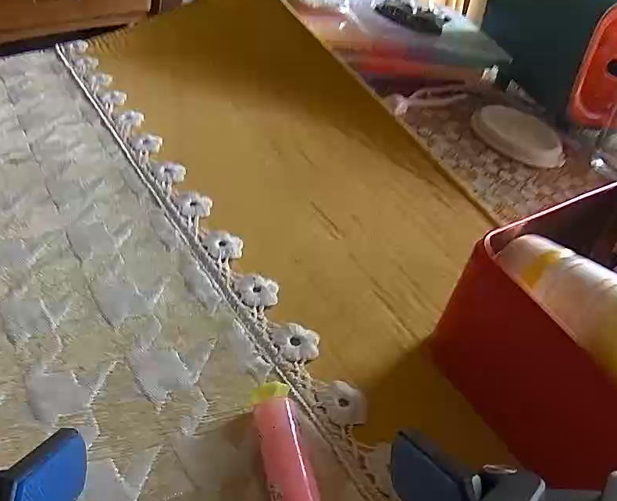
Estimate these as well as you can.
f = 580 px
Question: what depth is the spot at (8, 282) at
I need it in metres. Reply in plain English.
Answer: Looks like 0.248 meters.

Question: closest to cam between the spot at (406, 229) and the spot at (6, 445)? Reply in plain English.
Answer: The nearer one is the spot at (6, 445).

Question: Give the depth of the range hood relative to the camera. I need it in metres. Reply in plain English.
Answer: This image doesn't seem to have a range hood in it.

Question: Point to the small tube, then give the depth in metres.
Answer: (289, 469), 0.192 meters

Question: The spot at (124, 40) and the tin box at (543, 395): distance in metres? Reply in plain English.
Answer: 0.422 meters or so.

